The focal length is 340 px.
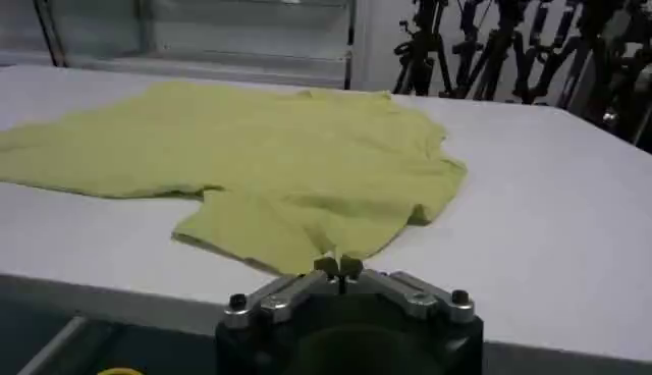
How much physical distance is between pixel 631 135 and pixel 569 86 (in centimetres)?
29.0

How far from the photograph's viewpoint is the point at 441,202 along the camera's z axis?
1.027ft

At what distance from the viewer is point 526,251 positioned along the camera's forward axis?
262 mm

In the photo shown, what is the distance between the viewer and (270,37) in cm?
141.8

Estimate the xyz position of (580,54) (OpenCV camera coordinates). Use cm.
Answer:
(83.1, -46.2, 110.8)

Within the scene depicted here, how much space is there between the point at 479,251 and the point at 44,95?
0.70 m

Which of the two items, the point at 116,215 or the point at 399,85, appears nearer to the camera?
the point at 116,215

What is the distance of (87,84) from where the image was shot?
2.113ft

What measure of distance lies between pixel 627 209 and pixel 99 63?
1488 mm

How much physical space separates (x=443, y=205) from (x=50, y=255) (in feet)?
1.02

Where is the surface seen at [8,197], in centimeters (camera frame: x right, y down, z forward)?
(-28.3, 0.3, 29.5)

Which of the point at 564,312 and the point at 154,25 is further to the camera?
the point at 154,25

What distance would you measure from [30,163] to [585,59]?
1.44 m

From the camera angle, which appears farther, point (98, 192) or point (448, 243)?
point (98, 192)

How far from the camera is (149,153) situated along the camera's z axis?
374mm

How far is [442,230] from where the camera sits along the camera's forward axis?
0.919ft

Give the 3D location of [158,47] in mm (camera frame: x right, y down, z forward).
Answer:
(-766, -653, 1492)

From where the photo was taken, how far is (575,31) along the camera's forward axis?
1220 millimetres

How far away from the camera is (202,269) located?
0.23 metres

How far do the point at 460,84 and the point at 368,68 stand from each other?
48.6 centimetres

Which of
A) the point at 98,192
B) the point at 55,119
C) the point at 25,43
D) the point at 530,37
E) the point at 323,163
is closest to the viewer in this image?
the point at 98,192

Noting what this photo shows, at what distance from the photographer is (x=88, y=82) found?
2.166 feet

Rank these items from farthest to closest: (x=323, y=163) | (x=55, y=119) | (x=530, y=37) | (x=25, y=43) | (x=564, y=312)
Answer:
1. (x=25, y=43)
2. (x=530, y=37)
3. (x=55, y=119)
4. (x=323, y=163)
5. (x=564, y=312)
